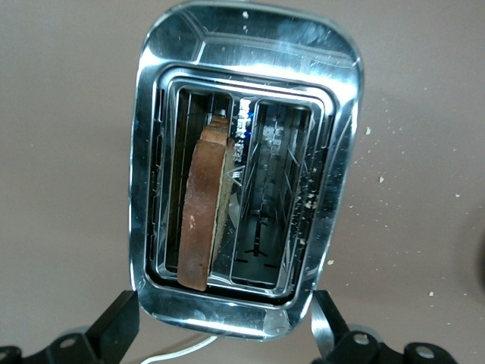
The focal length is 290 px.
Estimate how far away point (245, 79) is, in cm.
18.4
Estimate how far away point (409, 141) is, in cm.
36.3
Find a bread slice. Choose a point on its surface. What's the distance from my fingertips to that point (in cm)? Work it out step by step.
Where the fingertips would meet: at (226, 296), depth ~ 16.4 cm
Bread slice: at (208, 192), depth ~ 16.5 cm
Forward = object depth - fingertip depth = 16.5 - 16.4 = 0.1 cm
Right of the fingertips ~ -1.0 cm
Down from the fingertips ~ -5.8 cm
Total distance = sqrt(forward**2 + right**2 + down**2) = sqrt(0.1**2 + (-1.0)**2 + (-5.8)**2) = 5.9 cm
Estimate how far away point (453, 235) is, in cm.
39.0
